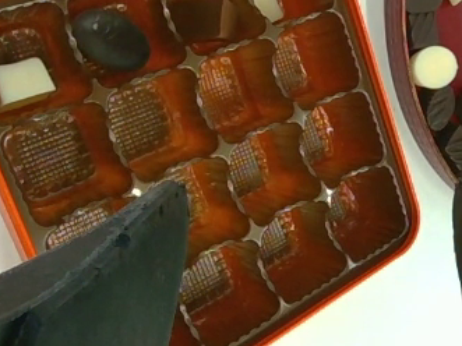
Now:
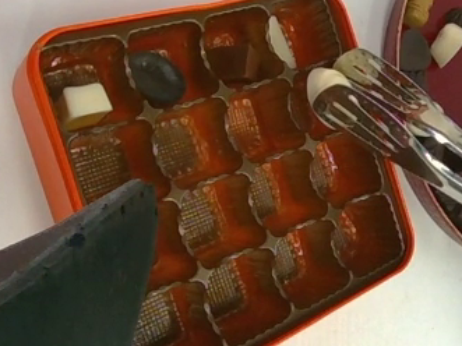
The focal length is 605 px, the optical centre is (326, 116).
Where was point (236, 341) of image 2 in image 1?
[217, 344]
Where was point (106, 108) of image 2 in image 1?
[48, 88]
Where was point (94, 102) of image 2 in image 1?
[30, 83]
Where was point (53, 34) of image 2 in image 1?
out of view
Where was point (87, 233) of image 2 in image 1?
on the gripper
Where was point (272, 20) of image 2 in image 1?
out of view
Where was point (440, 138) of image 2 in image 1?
moved
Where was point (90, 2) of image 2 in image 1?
out of view
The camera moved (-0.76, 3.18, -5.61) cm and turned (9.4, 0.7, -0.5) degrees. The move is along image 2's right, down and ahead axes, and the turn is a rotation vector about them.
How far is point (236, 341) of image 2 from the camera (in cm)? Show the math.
Match in image 1: (217, 344)
Lens distortion: small
Corrected for the turn = (217, 344) rotated by (-9.4, -0.7, 0.5) degrees = (198, 466)
Disparity in y = 466 - 341 = 125 px
Pixels from centre = 466 - 116 = 350 px
Depth = (focal length * move down - pixels from centre * move ahead) / disparity = (605 * 3.18 - 350 * (-5.61)) / 125 = (1923.9 - (-1963.5)) / 125 = 3887.4 / 125 = 31.1 cm
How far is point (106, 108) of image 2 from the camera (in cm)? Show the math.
Match in image 1: (48, 88)
Lens distortion: small
Corrected for the turn = (48, 88) rotated by (-9.4, -0.7, 0.5) degrees = (37, 185)
Disparity in y = 185 - 108 = 77 px
Pixels from centre = 185 - 116 = 69 px
Depth = (focal length * move down - pixels from centre * move ahead) / disparity = (605 * 3.18 - 69 * (-5.61)) / 77 = (1923.9 - (-387.09)) / 77 = 2310.99 / 77 = 30.0 cm
